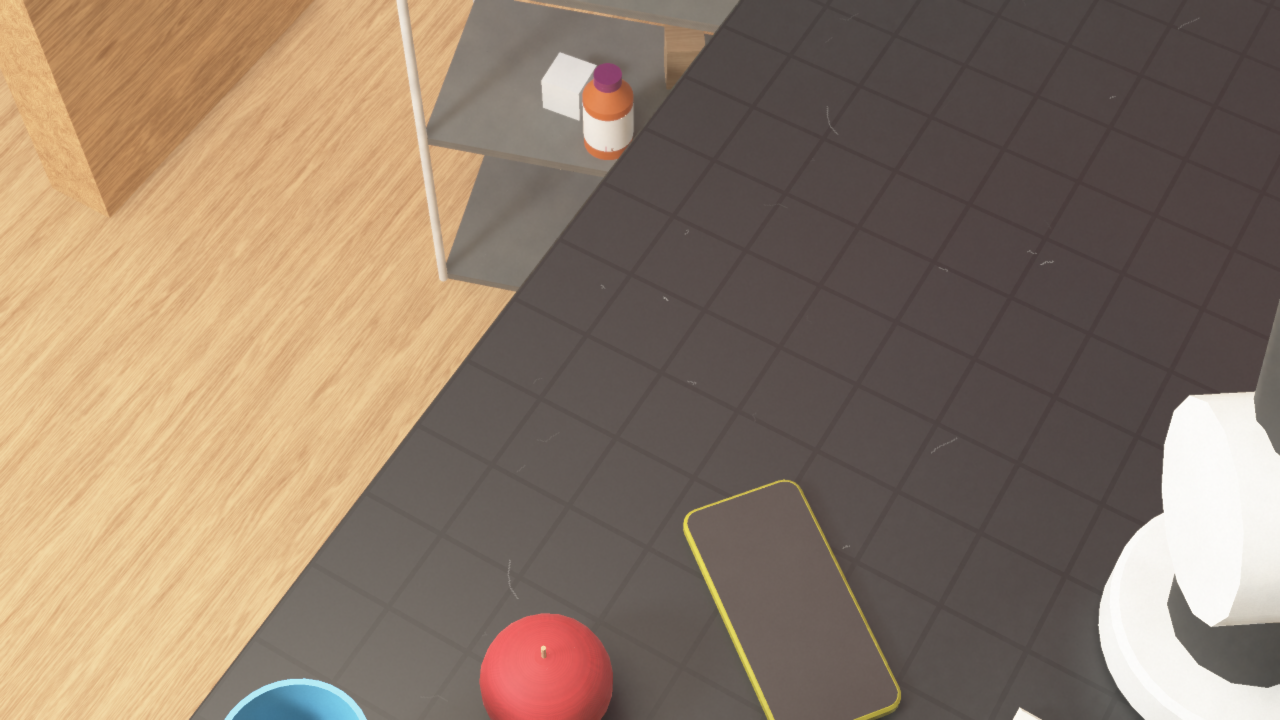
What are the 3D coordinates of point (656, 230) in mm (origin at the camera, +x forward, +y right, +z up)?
(1137, 10, 81)

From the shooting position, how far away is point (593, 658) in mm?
923

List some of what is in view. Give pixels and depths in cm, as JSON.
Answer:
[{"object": "phone", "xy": [790, 608], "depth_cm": 99.0}]

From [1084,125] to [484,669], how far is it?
21.44 inches

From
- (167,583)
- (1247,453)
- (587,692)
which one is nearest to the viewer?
(1247,453)

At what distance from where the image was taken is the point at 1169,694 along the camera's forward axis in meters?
0.936

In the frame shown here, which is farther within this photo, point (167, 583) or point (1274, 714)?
point (167, 583)

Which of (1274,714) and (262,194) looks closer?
(1274,714)

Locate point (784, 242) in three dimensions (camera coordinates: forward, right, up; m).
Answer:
(1.132, 0.090, 0.073)

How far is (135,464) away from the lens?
82.07 inches

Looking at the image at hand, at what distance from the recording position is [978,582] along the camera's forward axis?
1.008 m

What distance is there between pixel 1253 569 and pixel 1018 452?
256 mm

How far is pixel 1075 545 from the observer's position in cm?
102.0

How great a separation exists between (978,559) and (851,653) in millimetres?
97

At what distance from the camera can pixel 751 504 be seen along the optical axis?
1.024 meters

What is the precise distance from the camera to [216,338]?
217.7cm

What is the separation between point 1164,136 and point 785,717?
479 millimetres

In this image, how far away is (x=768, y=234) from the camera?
1.135m
